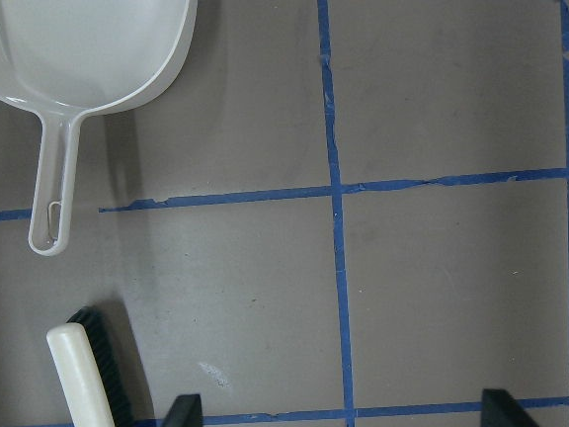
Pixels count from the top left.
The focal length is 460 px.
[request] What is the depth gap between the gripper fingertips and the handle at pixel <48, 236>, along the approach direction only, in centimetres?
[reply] 25.2
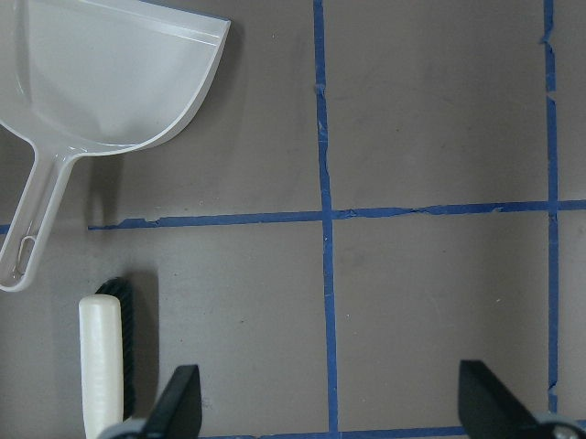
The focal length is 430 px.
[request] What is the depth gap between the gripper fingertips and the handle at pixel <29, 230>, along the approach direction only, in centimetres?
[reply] 21.1
